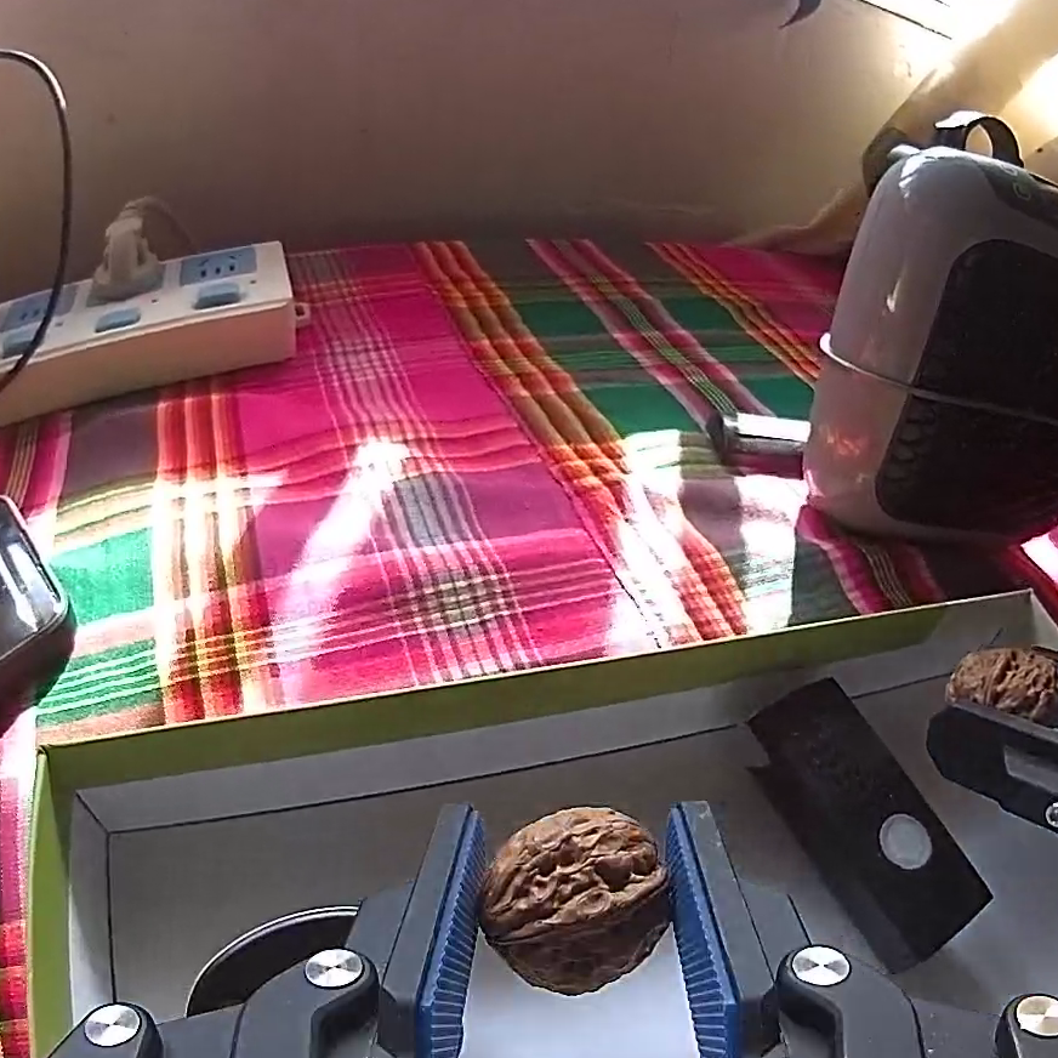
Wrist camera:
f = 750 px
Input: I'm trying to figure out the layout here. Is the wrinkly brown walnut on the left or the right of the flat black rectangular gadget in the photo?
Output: left
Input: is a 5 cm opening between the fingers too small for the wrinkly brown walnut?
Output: no
